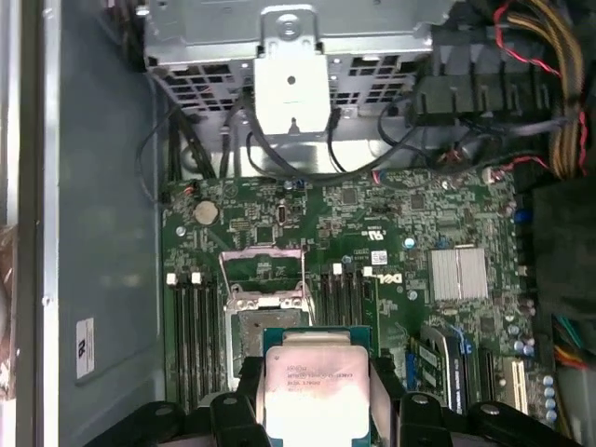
Operator: How far does point (223, 413) lie from the point of view of this shot, in millimeters?
Robot: 101 millimetres from the camera.
Operator: Give me the range from the camera to point (287, 381). Measure in millimeters.
Robot: Depth: 149 millimetres.
Operator: Which is farther out, point (60, 169) or point (395, 177)?
Robot: It's point (395, 177).
Operator: i need the depth for point (586, 227)
Measure in millimeters.
Robot: It's roughly 236 millimetres from the lens.
